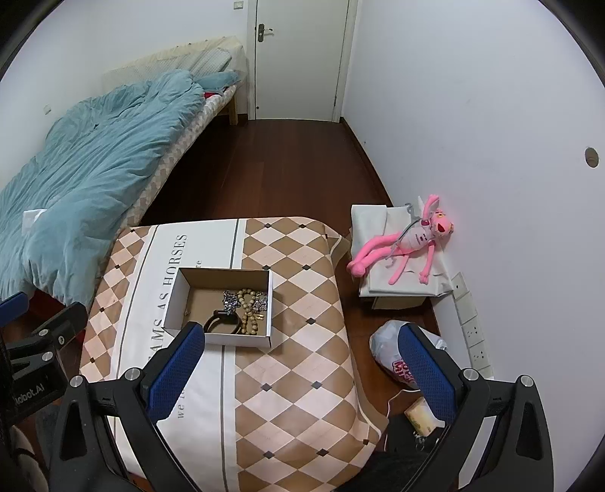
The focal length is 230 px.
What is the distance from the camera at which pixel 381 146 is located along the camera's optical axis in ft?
4.314

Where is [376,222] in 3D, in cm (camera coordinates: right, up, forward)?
(31.9, 14.6, 94.4)

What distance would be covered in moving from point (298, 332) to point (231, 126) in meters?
2.224

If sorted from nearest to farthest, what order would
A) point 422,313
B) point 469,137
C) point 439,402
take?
point 439,402, point 469,137, point 422,313

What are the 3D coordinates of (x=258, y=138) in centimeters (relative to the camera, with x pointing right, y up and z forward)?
(-35.9, 101.4, 179.4)

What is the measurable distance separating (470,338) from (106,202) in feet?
3.890

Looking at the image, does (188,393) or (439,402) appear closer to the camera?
(439,402)

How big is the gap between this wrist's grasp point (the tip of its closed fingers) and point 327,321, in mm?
310

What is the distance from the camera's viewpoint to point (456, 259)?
712 mm

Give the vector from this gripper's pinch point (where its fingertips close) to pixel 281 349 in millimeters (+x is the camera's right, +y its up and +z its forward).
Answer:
(-34, -126, 259)

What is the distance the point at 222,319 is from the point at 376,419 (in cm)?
35.9

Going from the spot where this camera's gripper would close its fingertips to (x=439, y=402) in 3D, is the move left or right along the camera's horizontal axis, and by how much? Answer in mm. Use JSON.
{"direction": "right", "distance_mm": 52}

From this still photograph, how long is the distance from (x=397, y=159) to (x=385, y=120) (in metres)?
0.316

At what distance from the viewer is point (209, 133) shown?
1.865 meters

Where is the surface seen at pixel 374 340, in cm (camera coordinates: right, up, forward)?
(27.4, -30.7, 79.2)

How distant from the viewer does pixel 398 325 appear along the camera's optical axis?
780 millimetres

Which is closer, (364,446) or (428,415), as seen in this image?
(364,446)

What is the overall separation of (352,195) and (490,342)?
3.717 ft

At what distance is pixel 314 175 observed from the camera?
4.908 ft

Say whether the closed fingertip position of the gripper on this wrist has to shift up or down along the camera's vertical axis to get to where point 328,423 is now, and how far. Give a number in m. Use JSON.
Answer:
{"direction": "down", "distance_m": 0.229}

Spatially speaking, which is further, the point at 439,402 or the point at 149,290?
the point at 149,290

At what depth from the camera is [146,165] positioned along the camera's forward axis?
60.9 centimetres

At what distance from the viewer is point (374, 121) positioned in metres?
1.358

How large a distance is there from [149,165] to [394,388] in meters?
1.188

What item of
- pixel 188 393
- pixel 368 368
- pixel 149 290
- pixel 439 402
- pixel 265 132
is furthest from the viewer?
pixel 265 132

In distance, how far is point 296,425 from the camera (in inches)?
11.96

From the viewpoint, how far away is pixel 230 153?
1623 millimetres
